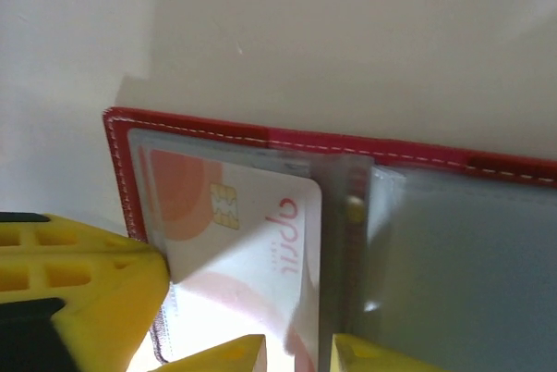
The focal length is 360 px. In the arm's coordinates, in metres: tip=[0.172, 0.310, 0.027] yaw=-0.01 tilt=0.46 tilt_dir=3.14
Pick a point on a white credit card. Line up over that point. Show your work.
White credit card: at (238, 227)
Going straight down, the gripper lands at: (307, 338)
Error right in the picture ≈ -0.020 m
Error up in the picture ≈ 0.029 m
Picture right, in the arm's axes = (cos(yaw), sin(yaw)) = (cos(-0.01), sin(-0.01)) = (1.000, -0.010)
Picture up, in the arm's axes = (-sin(yaw), cos(yaw)) = (0.010, 1.000)
Move = error right × picture right + error up × picture up = -0.020 × (1.000, -0.010) + 0.029 × (0.010, 1.000) = (-0.020, 0.029) m
Target = tip + move = (0.172, 0.310) + (-0.020, 0.029) = (0.152, 0.339) m
Distance to move = √((-0.020)² + 0.029²) = 0.035 m
Lined up before the move (within 0.02 m)? 0.035 ≥ 0.02, so no
